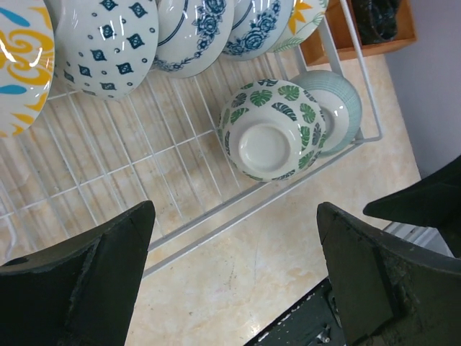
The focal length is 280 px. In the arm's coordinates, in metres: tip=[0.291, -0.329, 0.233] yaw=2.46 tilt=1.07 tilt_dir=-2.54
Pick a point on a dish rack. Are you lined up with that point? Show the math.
Dish rack: pixel (94, 158)
Spot straight below the gripper: (157, 210)
Offset right in the picture ≈ -0.073 m
Offset up in the picture ≈ 0.058 m
Picture right, in the arm's axes = (cos(yaw), sin(yaw)) = (cos(2.46), sin(2.46)) = (-0.777, 0.630)
Picture up, in the arm's axes = (-sin(yaw), cos(yaw)) = (-0.630, -0.777)
Move = offset right × picture right + offset up × picture up = -0.073 × (-0.777, 0.630) + 0.058 × (-0.630, -0.777) = (0.020, -0.091) m
Goal = tip + move = (0.291, -0.329) + (0.020, -0.091) = (0.311, -0.420) m
Distance to move = √(0.020² + (-0.091)²) = 0.093 m
Lined up (within 0.02 m)? 0.093 ≥ 0.02, so no
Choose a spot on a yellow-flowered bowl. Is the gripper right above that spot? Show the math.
Yellow-flowered bowl: pixel (26, 29)
Spot straight below the gripper: (157, 210)
Offset right in the picture ≈ -0.114 m
Offset up in the picture ≈ 0.116 m
Picture right, in the arm's axes = (cos(yaw), sin(yaw)) = (cos(2.46), sin(2.46)) = (-0.777, 0.630)
Picture up, in the arm's axes = (-sin(yaw), cos(yaw)) = (-0.630, -0.777)
Move = offset right × picture right + offset up × picture up = -0.114 × (-0.777, 0.630) + 0.116 × (-0.630, -0.777) = (0.015, -0.162) m
Goal = tip + move = (0.291, -0.329) + (0.015, -0.162) = (0.306, -0.491) m
Distance to move = √(0.015² + (-0.162)²) = 0.163 m
Lined up (within 0.02 m)? 0.163 ≥ 0.02, so no
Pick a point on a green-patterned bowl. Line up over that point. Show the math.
Green-patterned bowl: pixel (271, 131)
Spot straight below the gripper: (157, 210)
Offset right in the picture ≈ 0.081 m
Offset up in the picture ≈ 0.075 m
Picture right, in the arm's axes = (cos(yaw), sin(yaw)) = (cos(2.46), sin(2.46)) = (-0.777, 0.630)
Picture up, in the arm's axes = (-sin(yaw), cos(yaw)) = (-0.630, -0.777)
Move = offset right × picture right + offset up × picture up = 0.081 × (-0.777, 0.630) + 0.075 × (-0.630, -0.777) = (-0.110, -0.007) m
Goal = tip + move = (0.291, -0.329) + (-0.110, -0.007) = (0.181, -0.336) m
Distance to move = √((-0.110)² + (-0.007)²) = 0.110 m
Lined up before the move (within 0.02 m)? 0.110 ≥ 0.02, so no
